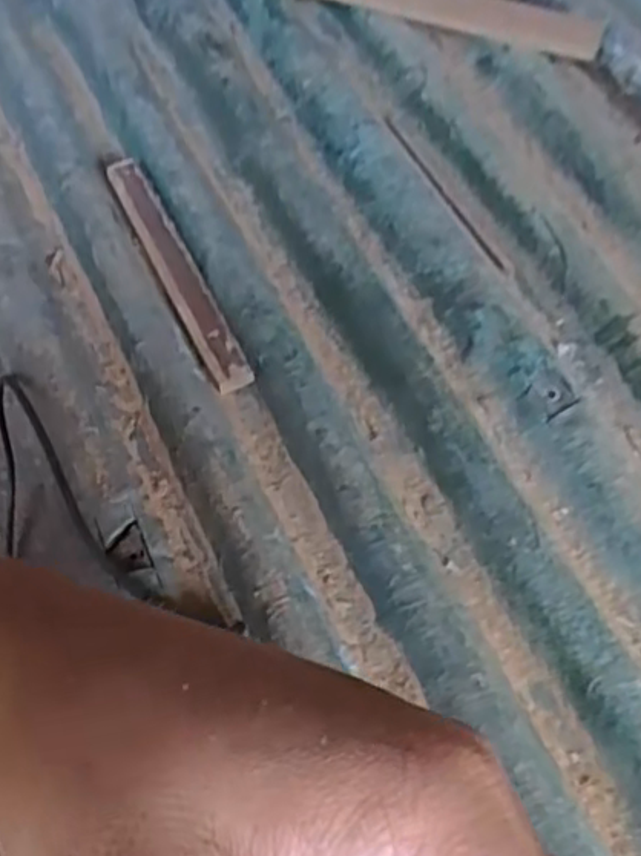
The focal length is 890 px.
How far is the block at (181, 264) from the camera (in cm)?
76.0
